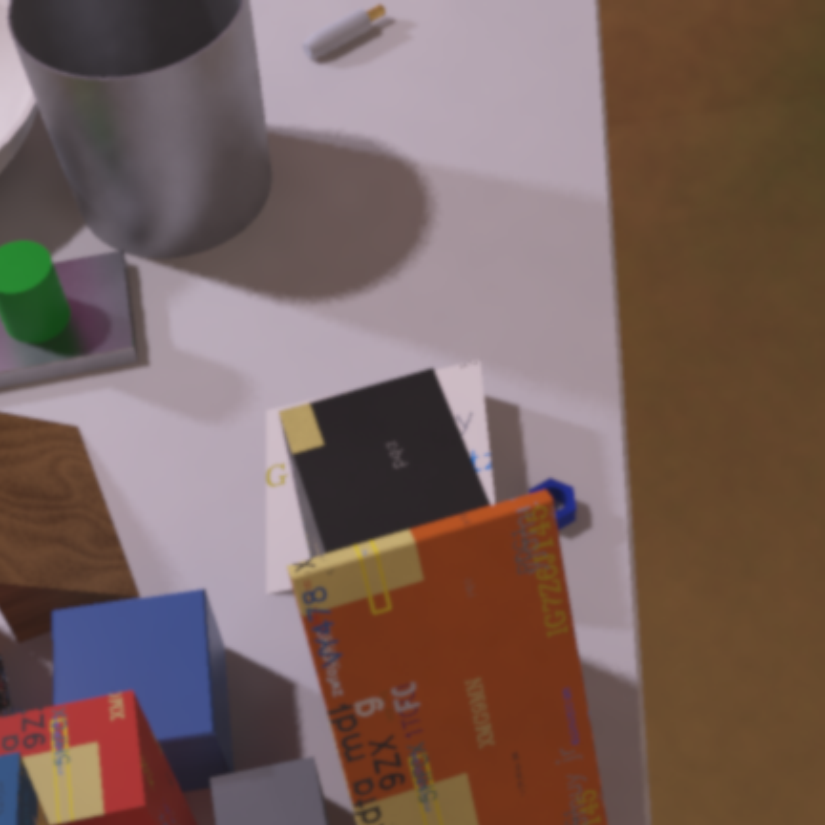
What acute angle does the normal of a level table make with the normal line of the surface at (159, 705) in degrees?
approx. 0°
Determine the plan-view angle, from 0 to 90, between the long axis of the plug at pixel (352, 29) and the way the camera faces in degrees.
approx. 57°
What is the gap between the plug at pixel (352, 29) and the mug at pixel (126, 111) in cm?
approx. 5 centimeters
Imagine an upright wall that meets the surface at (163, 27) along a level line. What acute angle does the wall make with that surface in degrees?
approx. 2°
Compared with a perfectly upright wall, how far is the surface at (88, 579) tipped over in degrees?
approx. 46°
